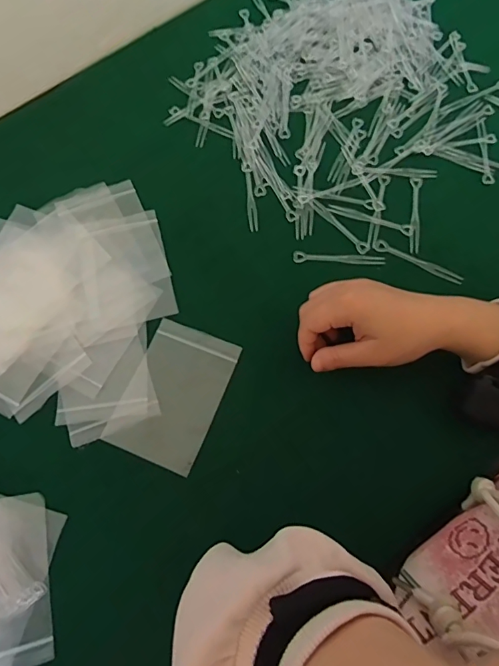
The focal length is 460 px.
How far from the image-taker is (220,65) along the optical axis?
0.536m

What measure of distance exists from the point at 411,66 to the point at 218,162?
0.803ft

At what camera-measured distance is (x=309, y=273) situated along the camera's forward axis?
447 mm

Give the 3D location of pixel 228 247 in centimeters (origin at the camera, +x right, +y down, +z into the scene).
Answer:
(-2.1, -8.4, 45.7)

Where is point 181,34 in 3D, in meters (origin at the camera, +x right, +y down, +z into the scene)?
(-0.083, -0.364, 0.563)

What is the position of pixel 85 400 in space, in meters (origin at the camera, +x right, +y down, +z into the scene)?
(-0.145, 0.059, 0.409)

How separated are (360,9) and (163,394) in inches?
19.50

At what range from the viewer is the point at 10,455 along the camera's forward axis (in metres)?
0.393

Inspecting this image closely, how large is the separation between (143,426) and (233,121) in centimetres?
34.3

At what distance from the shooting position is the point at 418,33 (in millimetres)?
528

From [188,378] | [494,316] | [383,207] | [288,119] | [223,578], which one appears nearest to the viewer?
[223,578]

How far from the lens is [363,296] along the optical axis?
360mm

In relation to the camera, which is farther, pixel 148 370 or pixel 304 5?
pixel 304 5

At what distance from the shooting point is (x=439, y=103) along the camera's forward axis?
1.647 feet

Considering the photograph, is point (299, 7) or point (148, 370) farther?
point (299, 7)

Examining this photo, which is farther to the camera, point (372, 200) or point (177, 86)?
point (177, 86)

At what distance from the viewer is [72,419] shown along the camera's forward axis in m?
0.404

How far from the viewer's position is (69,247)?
0.453 meters

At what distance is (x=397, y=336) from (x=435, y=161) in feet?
0.758

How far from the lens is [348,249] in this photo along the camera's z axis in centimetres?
45.1

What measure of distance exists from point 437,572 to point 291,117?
0.453 meters

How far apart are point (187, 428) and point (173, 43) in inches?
18.03

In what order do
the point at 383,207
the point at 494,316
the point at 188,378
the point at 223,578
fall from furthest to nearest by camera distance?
1. the point at 383,207
2. the point at 188,378
3. the point at 494,316
4. the point at 223,578
